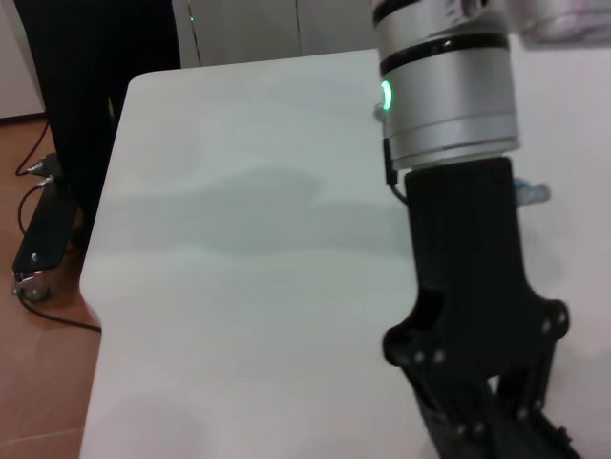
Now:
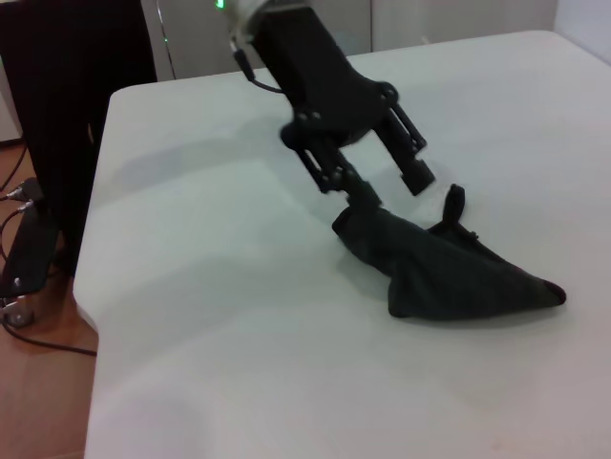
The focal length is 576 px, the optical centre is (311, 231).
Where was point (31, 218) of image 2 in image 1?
[51, 194]
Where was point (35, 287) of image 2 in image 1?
[52, 263]
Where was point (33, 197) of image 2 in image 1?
[53, 173]
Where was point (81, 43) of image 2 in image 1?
[105, 22]
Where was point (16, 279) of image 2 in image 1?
[33, 254]
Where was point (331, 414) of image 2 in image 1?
[329, 428]
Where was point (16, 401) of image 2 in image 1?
[28, 374]
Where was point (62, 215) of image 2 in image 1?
[81, 193]
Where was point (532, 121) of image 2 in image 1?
[556, 129]
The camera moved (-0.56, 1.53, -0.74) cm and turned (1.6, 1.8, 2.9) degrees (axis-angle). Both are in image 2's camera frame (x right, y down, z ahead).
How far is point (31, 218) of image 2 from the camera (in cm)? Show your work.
In image 1: (51, 194)
Lens distortion: small
With the camera's turn undone = (51, 194) rotated by (-1.6, -1.8, -2.9) degrees = (28, 224)
Shift in y = 224 − 218 = 6 px, too small to triangulate
Depth ≈ 162.5 cm
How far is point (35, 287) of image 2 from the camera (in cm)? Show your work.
In image 1: (52, 263)
Lens distortion: small
With the camera's turn undone = (52, 263) rotated by (-1.6, -1.8, -2.9) degrees = (32, 294)
Shift in y = 294 − 287 = 7 px, too small to triangulate
Depth ≈ 140.7 cm
